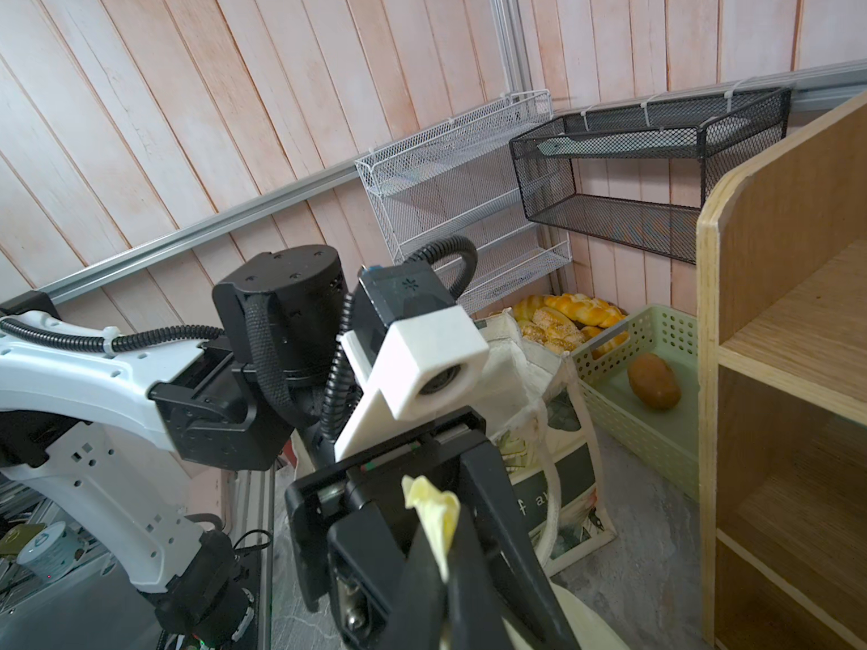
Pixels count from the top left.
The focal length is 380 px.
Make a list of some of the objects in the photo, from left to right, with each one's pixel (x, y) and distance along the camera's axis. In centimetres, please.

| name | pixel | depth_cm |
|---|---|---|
| yellow bread loaf | [524, 310] | 84.0 |
| white tote bag | [530, 399] | 33.2 |
| brown bread roll | [547, 318] | 73.0 |
| yellow bread loaf | [555, 325] | 70.2 |
| yellow bread loaf | [586, 310] | 73.1 |
| brown bread roll | [651, 378] | 55.7 |
| green plastic basket | [666, 442] | 43.9 |

